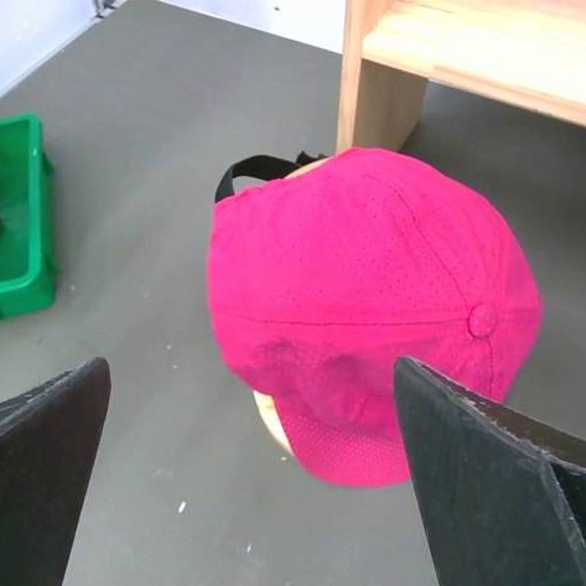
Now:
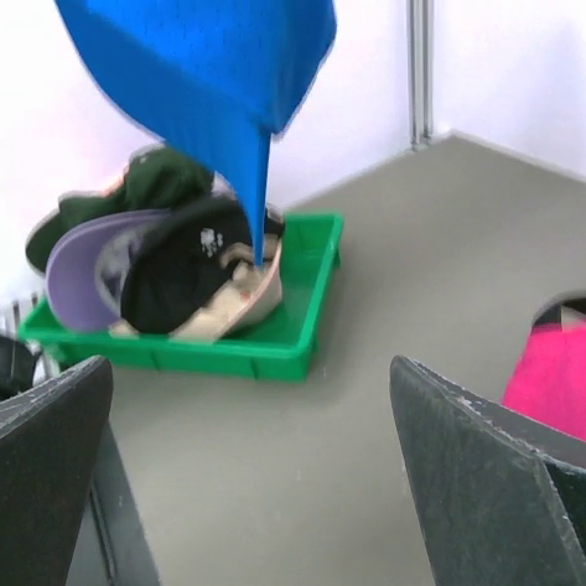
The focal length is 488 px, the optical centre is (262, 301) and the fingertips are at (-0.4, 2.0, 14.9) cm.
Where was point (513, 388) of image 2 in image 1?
[211, 258]
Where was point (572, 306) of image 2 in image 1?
[243, 173]
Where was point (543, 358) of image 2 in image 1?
[226, 226]
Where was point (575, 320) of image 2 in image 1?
[244, 184]
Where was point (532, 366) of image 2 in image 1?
[220, 235]
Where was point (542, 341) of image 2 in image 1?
[223, 211]
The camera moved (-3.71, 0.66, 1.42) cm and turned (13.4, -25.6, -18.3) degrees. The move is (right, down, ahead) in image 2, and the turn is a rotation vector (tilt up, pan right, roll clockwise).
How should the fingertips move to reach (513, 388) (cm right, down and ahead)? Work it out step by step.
In image 1: (211, 258)
Lens distortion: small
With the camera's turn undone = (211, 258) rotated by (-13.4, 25.6, 18.3) degrees = (432, 396)
Disparity in x = 432 - 513 = -81 px
Pixels from centre = 432 - 262 = 170 px
Depth = (focal length × move right - pixels from centre × move ahead) / disparity = (488 × (-3.71) - 170 × 1.42) / (-81) = (-1810.48 - 241.4) / (-81) = -2051.88 / (-81) = 25.3 cm
Right of the camera ≈ 13.2 cm
Down from the camera ≈ 4.6 cm
From the fingertips = (right, down, depth) - fingertips = (13.2, 4.6, 25.3) - (-0.4, 2.0, 14.9) = (13.6, 2.6, 10.4) cm
Between the fingers? no
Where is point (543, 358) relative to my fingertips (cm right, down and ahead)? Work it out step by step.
In image 1: (226, 226)
Lens distortion: small
With the camera's turn undone = (226, 226) rotated by (-13.4, 25.6, 18.3) degrees = (458, 368)
Disparity in x = 458 - 543 = -85 px
Pixels from centre = 458 - 262 = 196 px
Depth = (focal length × move right - pixels from centre × move ahead) / disparity = (488 × (-3.71) - 196 × 1.42) / (-85) = (-1810.48 - 278.32) / (-85) = -2088.8 / (-85) = 24.6 cm
Right of the camera = (x - centre x) × depth / focal length = (543 - 262) × 24.6 / 488 = 14.2 cm
Down from the camera = (y - centre y) × depth / focal length = (358 - 301) × 24.6 / 488 = 2.9 cm
From the fingertips = (right, down, depth) - fingertips = (14.2, 2.9, 24.6) - (-0.4, 2.0, 14.9) = (14.6, 0.9, 9.7) cm
Between the fingers? no
